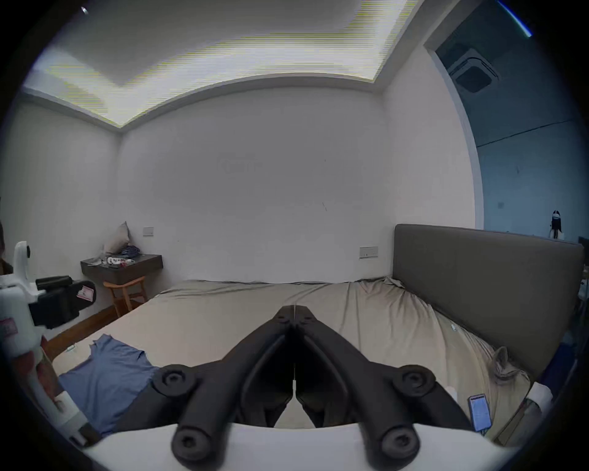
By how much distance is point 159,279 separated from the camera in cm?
146.8

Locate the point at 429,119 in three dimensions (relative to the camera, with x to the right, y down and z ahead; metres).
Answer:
(0.931, -0.809, 0.782)

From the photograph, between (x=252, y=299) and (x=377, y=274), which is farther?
(x=377, y=274)

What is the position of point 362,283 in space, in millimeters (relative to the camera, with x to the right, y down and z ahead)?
(581, 404, 1383)

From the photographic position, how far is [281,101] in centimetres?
130.5

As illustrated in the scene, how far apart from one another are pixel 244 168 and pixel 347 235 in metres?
1.032

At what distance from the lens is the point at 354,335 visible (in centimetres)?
70.6

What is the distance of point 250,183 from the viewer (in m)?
1.380

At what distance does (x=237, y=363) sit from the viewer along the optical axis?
56 millimetres

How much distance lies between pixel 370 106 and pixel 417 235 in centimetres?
130.1

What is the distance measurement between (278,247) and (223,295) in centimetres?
58.3

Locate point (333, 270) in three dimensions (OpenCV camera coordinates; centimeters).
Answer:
(33.2, 30.0, 144.9)

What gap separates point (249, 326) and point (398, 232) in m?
1.322

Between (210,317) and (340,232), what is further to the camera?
(340,232)

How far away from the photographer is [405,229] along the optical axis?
1214 millimetres

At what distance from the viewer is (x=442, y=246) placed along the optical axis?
780 millimetres

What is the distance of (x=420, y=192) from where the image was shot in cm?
105.1

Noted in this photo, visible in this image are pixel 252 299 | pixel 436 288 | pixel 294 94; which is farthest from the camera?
pixel 294 94

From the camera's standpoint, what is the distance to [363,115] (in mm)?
1312

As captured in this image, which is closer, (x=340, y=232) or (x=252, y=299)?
(x=252, y=299)

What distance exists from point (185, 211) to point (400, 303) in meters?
1.880

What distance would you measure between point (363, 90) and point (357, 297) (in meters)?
1.935

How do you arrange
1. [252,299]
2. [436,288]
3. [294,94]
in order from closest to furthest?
[436,288] → [252,299] → [294,94]
